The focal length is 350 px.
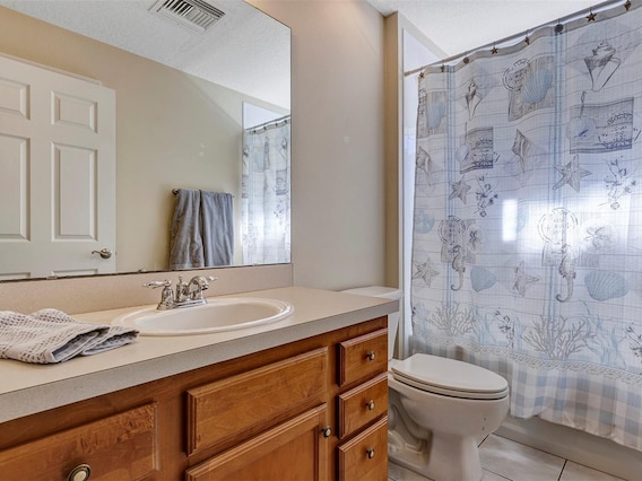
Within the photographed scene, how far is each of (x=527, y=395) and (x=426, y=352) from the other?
53 cm

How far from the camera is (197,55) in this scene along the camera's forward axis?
4.25ft

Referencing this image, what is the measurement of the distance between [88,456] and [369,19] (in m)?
2.28

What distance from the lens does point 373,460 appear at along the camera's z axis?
1.12 metres

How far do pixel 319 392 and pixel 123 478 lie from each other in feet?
1.53

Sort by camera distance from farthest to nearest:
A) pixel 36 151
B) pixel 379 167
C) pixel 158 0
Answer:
pixel 379 167
pixel 158 0
pixel 36 151

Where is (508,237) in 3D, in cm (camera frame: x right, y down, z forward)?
(95, -1, 176)

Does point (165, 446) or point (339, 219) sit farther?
point (339, 219)

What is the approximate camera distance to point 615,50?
1.49 metres

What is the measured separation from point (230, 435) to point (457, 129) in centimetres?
185

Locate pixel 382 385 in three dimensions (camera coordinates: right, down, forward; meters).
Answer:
(0.20, 0.48, 1.15)

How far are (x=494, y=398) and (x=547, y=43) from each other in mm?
1632

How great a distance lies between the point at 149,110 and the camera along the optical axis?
1167 mm

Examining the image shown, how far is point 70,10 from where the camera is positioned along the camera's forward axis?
1016 mm

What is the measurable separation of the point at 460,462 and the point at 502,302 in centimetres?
77

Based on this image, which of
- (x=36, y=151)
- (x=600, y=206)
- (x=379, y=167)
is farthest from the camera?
(x=379, y=167)

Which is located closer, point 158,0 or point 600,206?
point 158,0

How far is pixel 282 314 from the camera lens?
952mm

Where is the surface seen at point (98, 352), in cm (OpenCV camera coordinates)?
(-40, 20, 64)

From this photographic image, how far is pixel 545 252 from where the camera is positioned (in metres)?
1.65

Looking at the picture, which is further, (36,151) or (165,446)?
(36,151)

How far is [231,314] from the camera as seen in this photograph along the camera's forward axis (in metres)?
1.16

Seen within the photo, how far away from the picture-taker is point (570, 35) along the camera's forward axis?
1.60 meters
